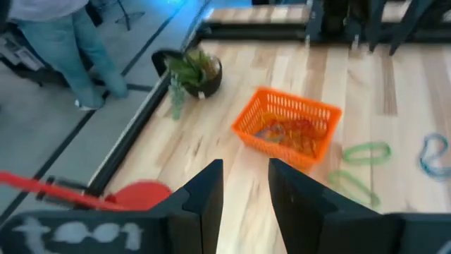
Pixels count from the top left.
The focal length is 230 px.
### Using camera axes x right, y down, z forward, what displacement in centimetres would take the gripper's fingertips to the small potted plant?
(-7.4, -14.3, 34.6)

